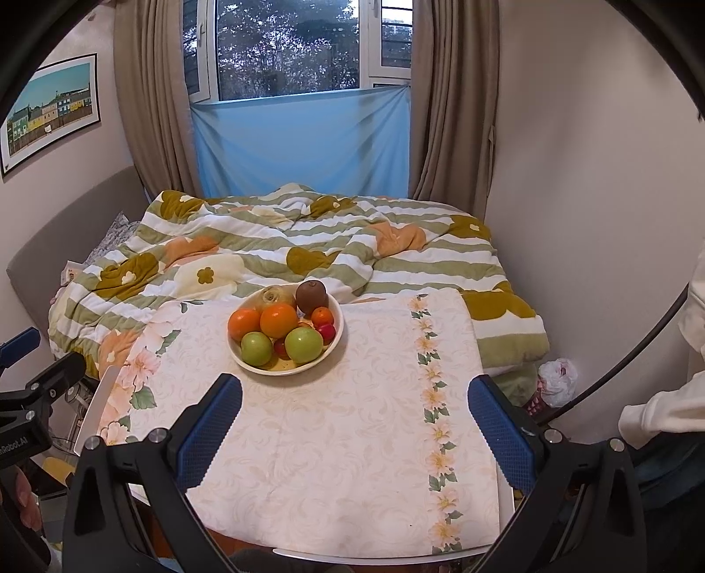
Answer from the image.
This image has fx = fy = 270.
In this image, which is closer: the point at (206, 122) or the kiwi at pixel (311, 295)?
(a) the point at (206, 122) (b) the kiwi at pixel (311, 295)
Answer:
b
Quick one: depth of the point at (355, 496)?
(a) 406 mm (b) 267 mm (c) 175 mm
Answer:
b
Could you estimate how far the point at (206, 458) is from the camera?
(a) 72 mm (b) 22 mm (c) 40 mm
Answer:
a
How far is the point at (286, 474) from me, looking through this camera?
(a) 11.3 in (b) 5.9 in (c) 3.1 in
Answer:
a
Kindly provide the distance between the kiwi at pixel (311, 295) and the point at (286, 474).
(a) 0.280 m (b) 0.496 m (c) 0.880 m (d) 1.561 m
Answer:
a
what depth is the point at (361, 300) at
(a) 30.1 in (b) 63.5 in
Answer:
a
